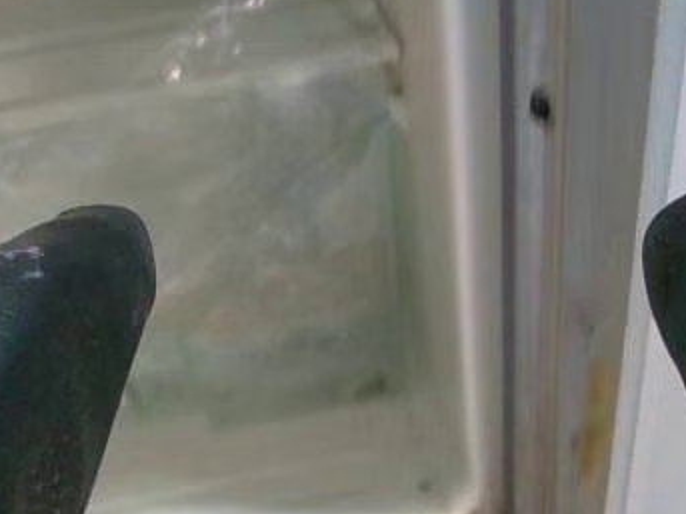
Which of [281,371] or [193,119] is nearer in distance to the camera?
[193,119]

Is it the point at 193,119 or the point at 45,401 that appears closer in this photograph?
the point at 45,401

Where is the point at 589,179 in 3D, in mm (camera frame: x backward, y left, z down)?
(-231, -70, -22)

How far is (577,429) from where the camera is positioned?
298mm

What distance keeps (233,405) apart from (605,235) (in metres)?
0.280

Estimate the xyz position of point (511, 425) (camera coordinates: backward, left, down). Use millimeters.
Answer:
(-327, -67, 66)

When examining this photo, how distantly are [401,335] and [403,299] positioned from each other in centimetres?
2.8

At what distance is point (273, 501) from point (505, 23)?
29.4cm

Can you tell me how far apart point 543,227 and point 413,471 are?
0.693ft

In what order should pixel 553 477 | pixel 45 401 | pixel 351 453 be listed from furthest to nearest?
pixel 351 453, pixel 553 477, pixel 45 401

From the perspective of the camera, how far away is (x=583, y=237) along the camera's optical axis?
0.245 m

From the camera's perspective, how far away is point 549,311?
27.2 cm

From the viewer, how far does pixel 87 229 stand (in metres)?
0.088

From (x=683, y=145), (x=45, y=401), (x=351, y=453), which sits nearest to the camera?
(x=45, y=401)

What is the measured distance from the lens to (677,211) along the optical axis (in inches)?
3.92

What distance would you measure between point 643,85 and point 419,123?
0.121 meters

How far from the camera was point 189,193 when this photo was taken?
37.7cm

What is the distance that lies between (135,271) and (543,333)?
0.209 meters

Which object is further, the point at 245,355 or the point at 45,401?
the point at 245,355

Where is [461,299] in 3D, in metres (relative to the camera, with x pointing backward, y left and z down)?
(-0.306, -0.044, 0.015)

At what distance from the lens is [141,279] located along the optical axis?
0.312ft

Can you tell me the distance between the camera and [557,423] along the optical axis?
302 millimetres

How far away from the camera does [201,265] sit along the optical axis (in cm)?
40.5
